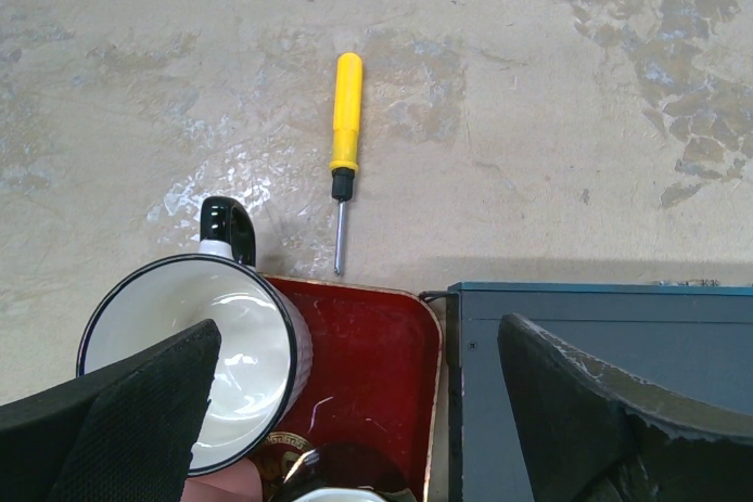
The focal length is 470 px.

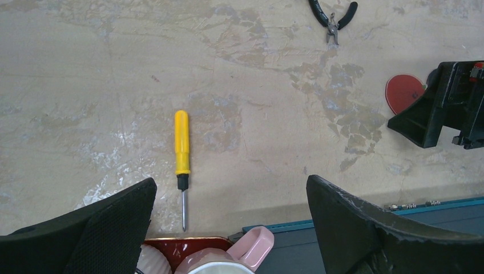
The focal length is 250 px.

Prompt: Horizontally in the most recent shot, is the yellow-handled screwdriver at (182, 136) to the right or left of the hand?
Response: Left

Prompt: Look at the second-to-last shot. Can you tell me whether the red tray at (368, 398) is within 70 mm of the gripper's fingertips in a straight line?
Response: No

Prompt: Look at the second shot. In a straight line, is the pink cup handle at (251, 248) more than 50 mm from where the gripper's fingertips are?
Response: Yes

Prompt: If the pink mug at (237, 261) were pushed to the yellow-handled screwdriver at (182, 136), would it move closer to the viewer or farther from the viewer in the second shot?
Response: Farther

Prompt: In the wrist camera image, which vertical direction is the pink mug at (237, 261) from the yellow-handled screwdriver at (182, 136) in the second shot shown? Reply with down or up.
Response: Down

